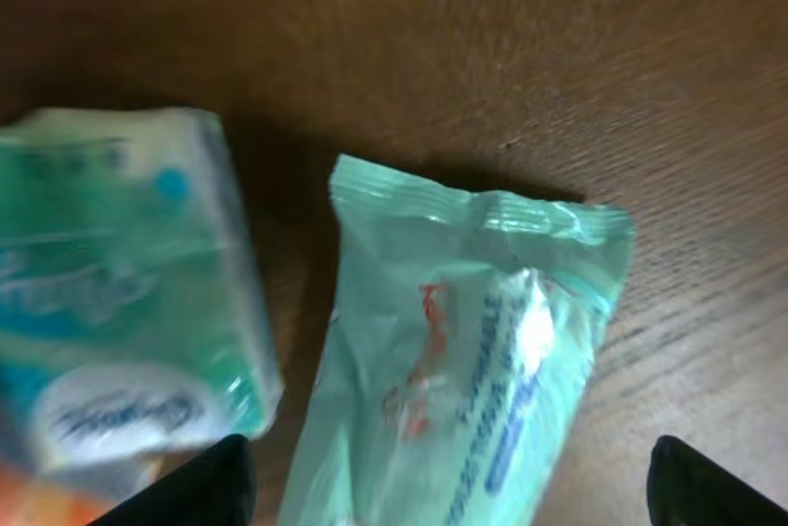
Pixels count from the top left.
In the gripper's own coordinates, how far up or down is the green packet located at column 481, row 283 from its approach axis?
2.8 cm up.
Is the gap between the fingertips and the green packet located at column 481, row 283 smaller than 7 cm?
Yes.
